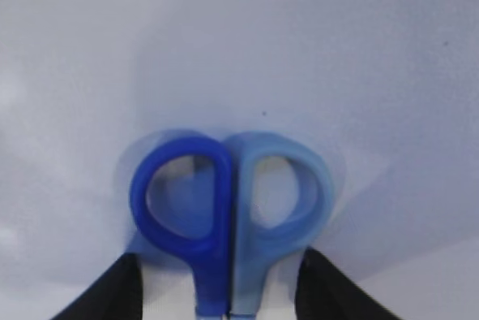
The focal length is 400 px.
**Question:** Can you tell me how I should move the hand, sideways, vertically and forward or back, to get to the blue scissors @ column 228, row 244?
**Answer:** Right: 0.3 cm, up: 1.1 cm, back: 0.7 cm.

